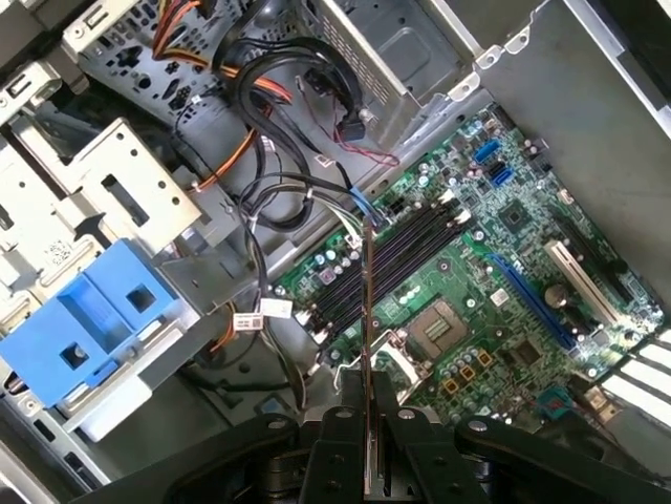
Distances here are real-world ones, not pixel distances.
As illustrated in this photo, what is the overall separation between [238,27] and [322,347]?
231 millimetres

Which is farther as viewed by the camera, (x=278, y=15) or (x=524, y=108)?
(x=524, y=108)

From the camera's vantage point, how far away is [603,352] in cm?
35.5

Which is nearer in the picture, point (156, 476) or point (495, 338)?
point (156, 476)

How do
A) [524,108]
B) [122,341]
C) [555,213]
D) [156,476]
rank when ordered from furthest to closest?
[555,213] → [524,108] → [122,341] → [156,476]

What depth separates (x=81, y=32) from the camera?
18.5cm

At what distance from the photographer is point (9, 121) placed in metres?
0.194

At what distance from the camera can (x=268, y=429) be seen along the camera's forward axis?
10.6 cm

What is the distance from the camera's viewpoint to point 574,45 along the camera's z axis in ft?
0.771

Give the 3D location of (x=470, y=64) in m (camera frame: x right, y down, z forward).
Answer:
(0.066, -0.094, 0.203)

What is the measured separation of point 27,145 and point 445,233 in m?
0.278

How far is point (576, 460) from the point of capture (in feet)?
0.297

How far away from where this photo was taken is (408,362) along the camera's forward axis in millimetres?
347

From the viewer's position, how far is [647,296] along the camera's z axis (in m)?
0.350

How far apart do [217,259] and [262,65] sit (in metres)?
0.131

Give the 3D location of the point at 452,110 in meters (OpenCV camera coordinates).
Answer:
(0.097, -0.121, 0.344)

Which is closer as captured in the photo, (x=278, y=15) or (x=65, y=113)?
(x=65, y=113)

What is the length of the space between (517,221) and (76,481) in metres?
0.343

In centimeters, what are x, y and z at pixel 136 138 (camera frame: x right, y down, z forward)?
(-9.5, -5.6, 19.6)

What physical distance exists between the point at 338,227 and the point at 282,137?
0.299ft

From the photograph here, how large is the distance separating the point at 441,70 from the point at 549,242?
6.68 inches

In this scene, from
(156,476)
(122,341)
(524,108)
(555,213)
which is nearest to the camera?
(156,476)

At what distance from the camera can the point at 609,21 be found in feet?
0.612
